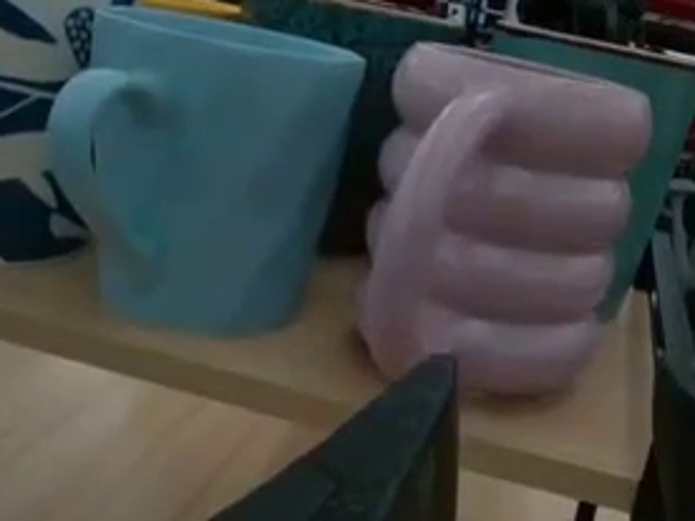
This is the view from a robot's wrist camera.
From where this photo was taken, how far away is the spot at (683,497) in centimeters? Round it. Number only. 9
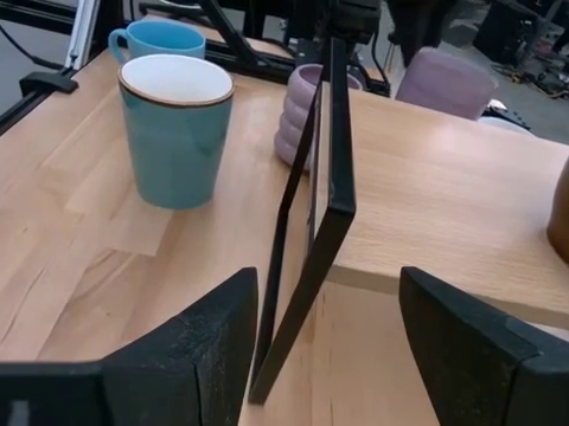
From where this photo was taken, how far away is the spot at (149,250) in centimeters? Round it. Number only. 33
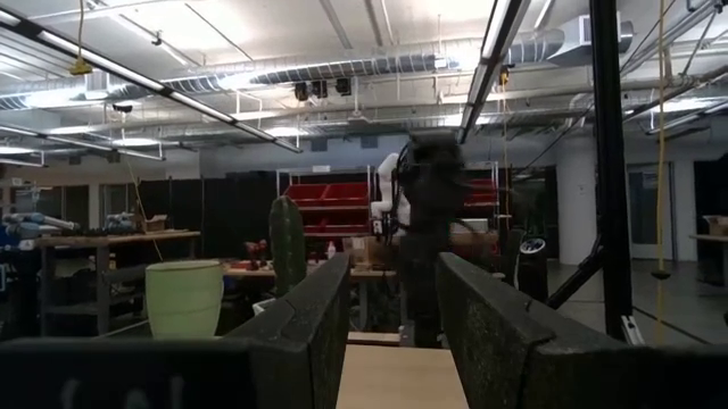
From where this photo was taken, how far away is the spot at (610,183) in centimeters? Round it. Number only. 69
